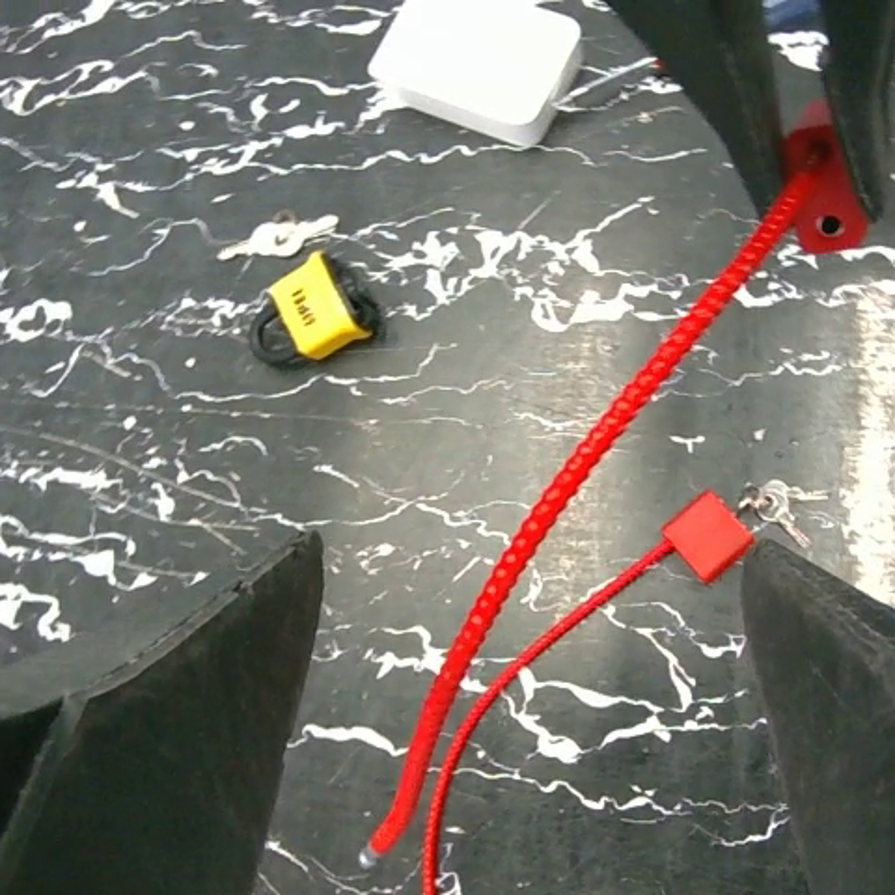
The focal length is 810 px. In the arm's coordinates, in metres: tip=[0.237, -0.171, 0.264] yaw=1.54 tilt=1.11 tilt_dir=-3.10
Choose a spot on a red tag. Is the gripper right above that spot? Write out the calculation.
Red tag: at (707, 534)
Spot straight below the gripper: (616, 604)
Error right in the image ≈ 0.044 m
Error up in the image ≈ 0.031 m
Image right, in the arm's axes = (cos(yaw), sin(yaw)) = (cos(1.54), sin(1.54)) = (0.031, 1.000)
Image up, in the arm's axes = (-sin(yaw), cos(yaw)) = (-1.000, 0.031)
Move = error right × image right + error up × image up = 0.044 × (0.031, 1.000) + 0.031 × (-1.000, 0.031) = (-0.030, 0.045) m
Goal = tip + move = (0.237, -0.171) + (-0.030, 0.045) = (0.207, -0.126) m
Distance to move = √((-0.030)² + 0.045²) = 0.054 m
Lined up (within 0.02 m)? 0.054 ≥ 0.02, so no
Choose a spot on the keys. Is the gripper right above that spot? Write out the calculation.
Keys: at (774, 506)
Spot straight below the gripper: (616, 604)
Error right in the image ≈ 0.077 m
Error up in the image ≈ 0.046 m
Image right, in the arm's axes = (cos(yaw), sin(yaw)) = (cos(1.54), sin(1.54)) = (0.031, 1.000)
Image up, in the arm's axes = (-sin(yaw), cos(yaw)) = (-1.000, 0.031)
Move = error right × image right + error up × image up = 0.077 × (0.031, 1.000) + 0.046 × (-1.000, 0.031) = (-0.044, 0.078) m
Goal = tip + move = (0.237, -0.171) + (-0.044, 0.078) = (0.193, -0.093) m
Distance to move = √((-0.044)² + 0.078²) = 0.090 m
Lined up (within 0.02 m)? 0.090 ≥ 0.02, so no
